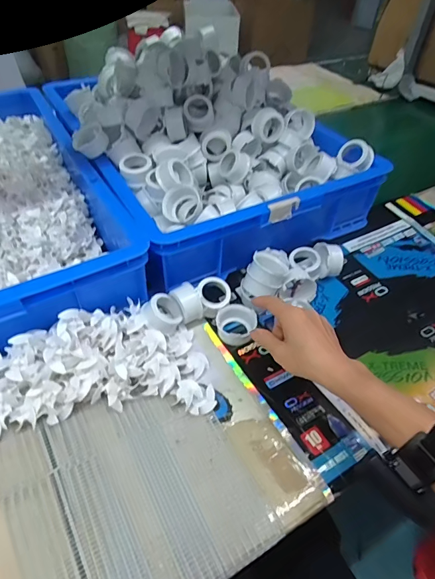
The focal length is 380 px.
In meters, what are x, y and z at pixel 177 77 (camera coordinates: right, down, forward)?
(-0.064, -0.338, 0.612)

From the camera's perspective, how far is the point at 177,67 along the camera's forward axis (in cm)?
60.5

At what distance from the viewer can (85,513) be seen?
14.55 inches

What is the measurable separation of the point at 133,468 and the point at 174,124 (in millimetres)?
495

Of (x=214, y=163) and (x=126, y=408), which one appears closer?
(x=126, y=408)

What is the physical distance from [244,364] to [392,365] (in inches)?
7.54

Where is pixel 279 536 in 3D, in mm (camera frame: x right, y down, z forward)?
(59, 233, 362)

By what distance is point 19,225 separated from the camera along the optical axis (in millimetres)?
564

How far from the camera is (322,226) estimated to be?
0.646 metres

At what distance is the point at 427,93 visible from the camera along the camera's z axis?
111.2 centimetres

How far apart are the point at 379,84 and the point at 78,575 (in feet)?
4.409

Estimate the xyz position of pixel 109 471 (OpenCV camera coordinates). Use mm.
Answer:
(-110, 187, 393)

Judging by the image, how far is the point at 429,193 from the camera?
0.800m

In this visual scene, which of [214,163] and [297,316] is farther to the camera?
[214,163]

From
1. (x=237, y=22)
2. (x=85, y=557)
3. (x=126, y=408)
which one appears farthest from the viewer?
(x=237, y=22)

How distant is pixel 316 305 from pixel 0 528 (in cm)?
45.5

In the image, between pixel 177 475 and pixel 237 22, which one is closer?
pixel 177 475

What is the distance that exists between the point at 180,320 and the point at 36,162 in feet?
1.283

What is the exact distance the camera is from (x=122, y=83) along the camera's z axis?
628 mm

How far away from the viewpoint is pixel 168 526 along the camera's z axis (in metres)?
0.362

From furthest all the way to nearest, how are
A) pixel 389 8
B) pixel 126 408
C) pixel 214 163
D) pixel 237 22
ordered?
1. pixel 237 22
2. pixel 389 8
3. pixel 214 163
4. pixel 126 408

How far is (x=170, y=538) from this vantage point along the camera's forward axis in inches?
13.99

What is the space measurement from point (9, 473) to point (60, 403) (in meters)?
0.080
